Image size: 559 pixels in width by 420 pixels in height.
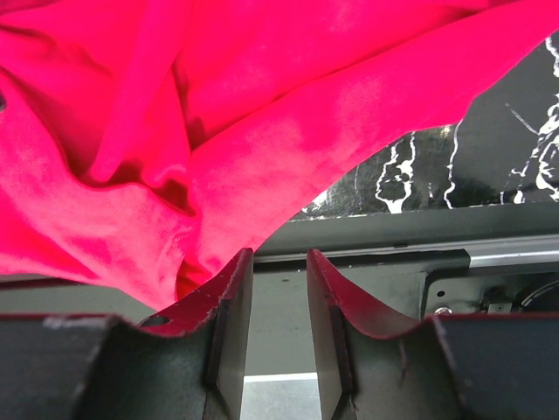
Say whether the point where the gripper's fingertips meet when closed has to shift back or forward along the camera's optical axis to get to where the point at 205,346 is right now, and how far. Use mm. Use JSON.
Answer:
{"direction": "back", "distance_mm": 88}

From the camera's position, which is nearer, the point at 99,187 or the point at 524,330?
the point at 524,330

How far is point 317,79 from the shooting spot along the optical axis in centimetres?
19.1

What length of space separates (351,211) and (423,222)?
5.4 centimetres

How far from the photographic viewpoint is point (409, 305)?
0.920ft

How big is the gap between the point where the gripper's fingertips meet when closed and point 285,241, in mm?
108

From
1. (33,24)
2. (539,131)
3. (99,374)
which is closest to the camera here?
(99,374)

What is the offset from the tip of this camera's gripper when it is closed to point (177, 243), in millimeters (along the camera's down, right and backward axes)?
(-1, -64, -66)

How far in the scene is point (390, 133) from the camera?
199 mm

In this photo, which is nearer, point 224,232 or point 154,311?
point 224,232

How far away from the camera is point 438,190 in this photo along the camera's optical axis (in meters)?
0.232

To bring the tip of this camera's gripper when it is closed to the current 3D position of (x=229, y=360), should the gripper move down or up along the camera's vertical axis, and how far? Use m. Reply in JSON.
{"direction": "down", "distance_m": 0.018}

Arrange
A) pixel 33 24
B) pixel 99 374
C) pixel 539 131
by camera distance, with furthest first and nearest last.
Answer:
pixel 539 131, pixel 33 24, pixel 99 374

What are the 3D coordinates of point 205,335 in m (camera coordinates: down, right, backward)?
(0.023, -0.015, -0.064)

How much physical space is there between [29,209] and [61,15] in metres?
0.110

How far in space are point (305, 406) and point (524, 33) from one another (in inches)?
13.70

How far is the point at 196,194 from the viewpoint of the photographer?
0.210 metres

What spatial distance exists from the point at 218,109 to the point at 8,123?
4.43 inches

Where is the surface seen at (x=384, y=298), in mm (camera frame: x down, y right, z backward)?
(69, 82, -277)

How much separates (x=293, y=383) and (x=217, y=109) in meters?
0.261

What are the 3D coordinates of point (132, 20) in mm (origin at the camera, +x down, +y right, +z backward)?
(-100, -78, -175)

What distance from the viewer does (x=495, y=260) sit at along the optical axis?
10.20 inches

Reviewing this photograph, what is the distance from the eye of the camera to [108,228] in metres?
0.208

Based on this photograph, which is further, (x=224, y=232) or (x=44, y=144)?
(x=224, y=232)

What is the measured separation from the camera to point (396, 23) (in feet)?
0.590

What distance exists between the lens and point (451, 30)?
0.553ft
